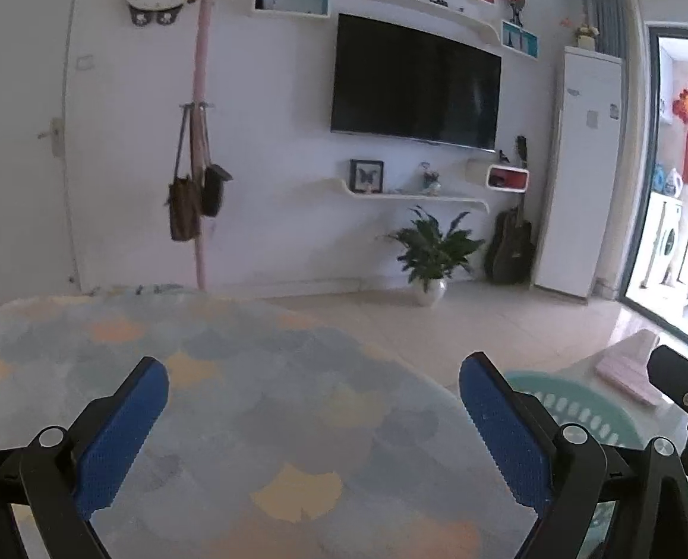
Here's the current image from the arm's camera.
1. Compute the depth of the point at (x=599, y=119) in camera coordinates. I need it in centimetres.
171 cm, roughly.
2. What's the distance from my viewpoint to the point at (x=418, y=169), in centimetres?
It's about 192 cm away.
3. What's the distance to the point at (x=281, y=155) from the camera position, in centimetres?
The camera is 164 cm from the point at (x=281, y=155).
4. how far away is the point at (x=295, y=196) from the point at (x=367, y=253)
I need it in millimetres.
My estimate is 516 mm.
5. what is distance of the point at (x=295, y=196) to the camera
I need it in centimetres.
About 175 cm.
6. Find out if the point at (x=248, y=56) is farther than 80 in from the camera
no
